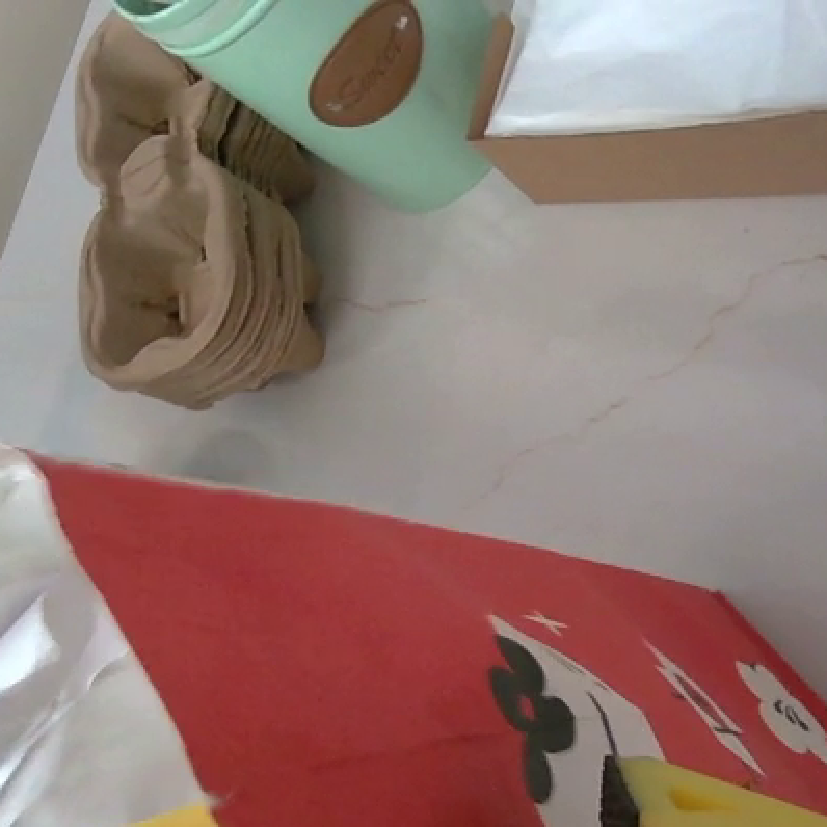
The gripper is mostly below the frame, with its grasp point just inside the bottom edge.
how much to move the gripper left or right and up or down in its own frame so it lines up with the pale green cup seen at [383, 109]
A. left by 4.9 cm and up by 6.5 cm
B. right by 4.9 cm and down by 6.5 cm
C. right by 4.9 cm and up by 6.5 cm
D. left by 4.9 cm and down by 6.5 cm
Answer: A.
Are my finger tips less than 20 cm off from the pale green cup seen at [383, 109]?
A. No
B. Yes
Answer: A.
